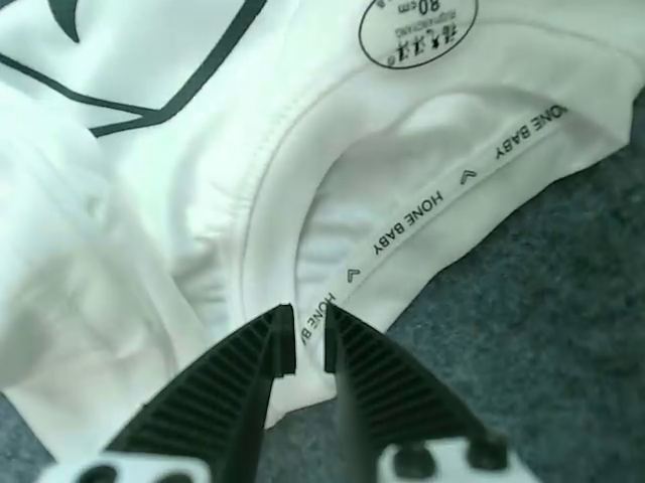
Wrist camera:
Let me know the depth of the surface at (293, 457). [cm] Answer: The camera is 17.9 cm from the surface at (293, 457).
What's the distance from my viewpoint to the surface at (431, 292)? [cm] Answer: Maybe 15.8 cm.
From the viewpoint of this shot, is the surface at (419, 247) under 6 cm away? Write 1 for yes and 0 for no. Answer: 0
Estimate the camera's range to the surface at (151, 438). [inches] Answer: It's about 3.2 in away.
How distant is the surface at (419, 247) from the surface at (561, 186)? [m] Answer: It comes to 0.050 m.
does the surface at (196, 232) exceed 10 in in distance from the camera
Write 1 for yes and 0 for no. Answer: 0
